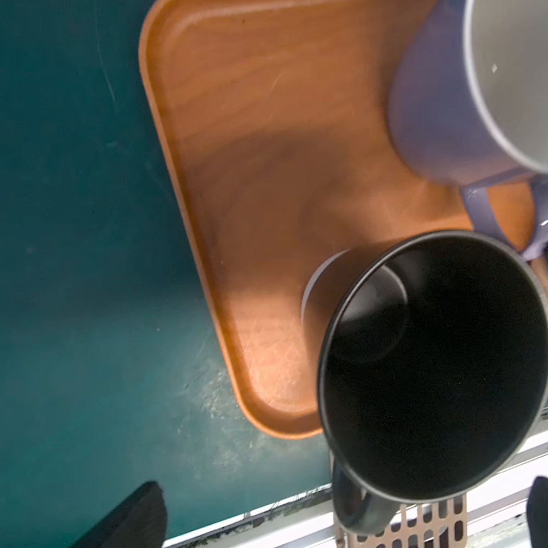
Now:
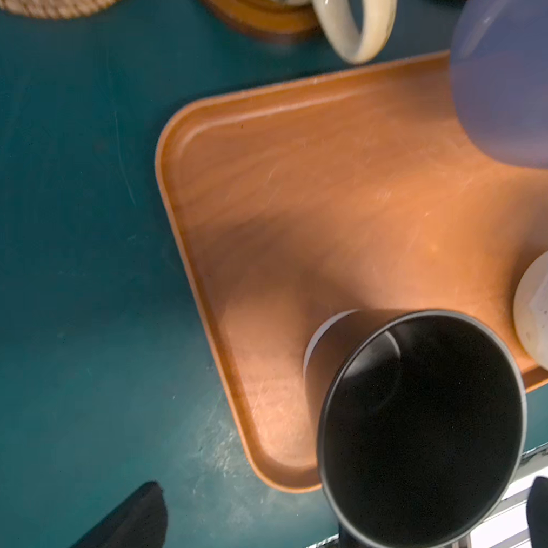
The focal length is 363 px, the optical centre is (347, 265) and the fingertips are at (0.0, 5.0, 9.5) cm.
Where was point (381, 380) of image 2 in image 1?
[386, 326]
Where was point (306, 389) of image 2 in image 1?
[304, 331]
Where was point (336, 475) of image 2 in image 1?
[336, 416]
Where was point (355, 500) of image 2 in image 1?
[358, 447]
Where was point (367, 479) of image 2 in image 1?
[370, 427]
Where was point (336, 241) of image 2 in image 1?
[345, 170]
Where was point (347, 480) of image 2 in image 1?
[349, 426]
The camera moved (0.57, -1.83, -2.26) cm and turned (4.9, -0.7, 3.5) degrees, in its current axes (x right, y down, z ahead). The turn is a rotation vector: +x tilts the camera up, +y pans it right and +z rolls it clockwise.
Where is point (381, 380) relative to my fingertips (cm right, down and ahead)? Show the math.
Match in image 1: (386, 326)
Lens distortion: small, but non-square pixels can throw off triangulation
Depth ≈ 23.1 cm
Right of the camera ≈ 2.2 cm
Down from the camera ≈ 6.8 cm
Offset = (right, down, depth) − fingertips = (2.2, 6.8, 23.1) − (0.0, 5.0, 9.5) = (2.2, 1.8, 13.6) cm
If I closed now, would that point be between the fingertips? no
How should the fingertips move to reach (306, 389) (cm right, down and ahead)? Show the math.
Match in image 1: (304, 331)
Lens distortion: small, but non-square pixels can throw off triangulation
Depth ≈ 21.3 cm
Right of the camera ≈ -2.4 cm
Down from the camera ≈ 6.8 cm
Offset = (right, down, depth) − fingertips = (-2.4, 6.8, 21.3) − (0.0, 5.0, 9.5) = (-2.4, 1.8, 11.8) cm
If I closed now, would that point be between the fingertips? no
